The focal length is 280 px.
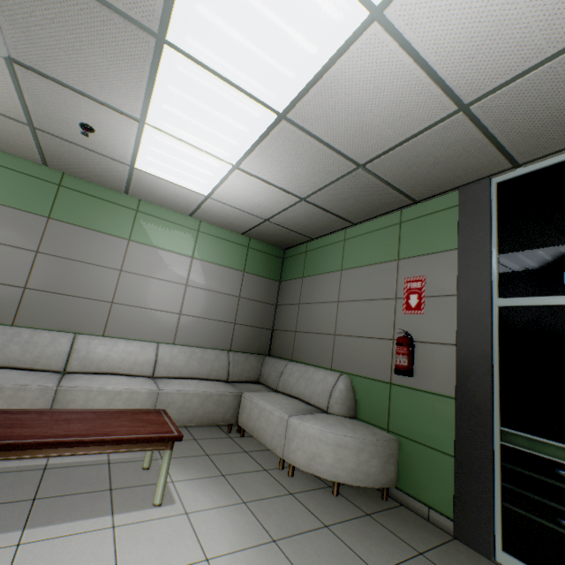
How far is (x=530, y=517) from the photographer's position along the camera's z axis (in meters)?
2.10

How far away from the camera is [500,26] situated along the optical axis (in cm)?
159

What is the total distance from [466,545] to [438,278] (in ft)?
7.63

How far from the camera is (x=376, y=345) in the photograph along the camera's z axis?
3535 mm

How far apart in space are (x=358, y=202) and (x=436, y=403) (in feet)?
8.05

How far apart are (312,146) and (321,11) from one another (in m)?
1.16

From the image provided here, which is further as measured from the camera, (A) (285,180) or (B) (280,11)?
(A) (285,180)

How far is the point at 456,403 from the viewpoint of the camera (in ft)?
8.59

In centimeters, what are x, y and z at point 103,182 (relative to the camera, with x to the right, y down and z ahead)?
(-262, -147, 414)

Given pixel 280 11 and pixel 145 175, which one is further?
pixel 145 175

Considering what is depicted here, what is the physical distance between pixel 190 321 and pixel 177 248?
1.26m

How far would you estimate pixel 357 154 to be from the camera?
2779 mm

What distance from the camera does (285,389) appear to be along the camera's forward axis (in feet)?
14.3

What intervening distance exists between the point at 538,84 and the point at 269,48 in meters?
1.80

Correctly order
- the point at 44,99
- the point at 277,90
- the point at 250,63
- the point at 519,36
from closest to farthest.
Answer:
the point at 519,36, the point at 250,63, the point at 277,90, the point at 44,99

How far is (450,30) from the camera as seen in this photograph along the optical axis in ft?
5.40

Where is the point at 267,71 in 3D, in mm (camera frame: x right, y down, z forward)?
(-106, -1541, 2059)

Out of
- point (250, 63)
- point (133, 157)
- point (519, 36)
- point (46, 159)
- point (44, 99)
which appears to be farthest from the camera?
point (46, 159)

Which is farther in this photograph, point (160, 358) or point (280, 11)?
point (160, 358)

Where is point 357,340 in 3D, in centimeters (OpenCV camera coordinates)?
(101, 78, 381)

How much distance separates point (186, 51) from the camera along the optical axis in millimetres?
2002

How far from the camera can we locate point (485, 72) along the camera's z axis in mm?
1851

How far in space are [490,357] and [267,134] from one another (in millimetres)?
2877
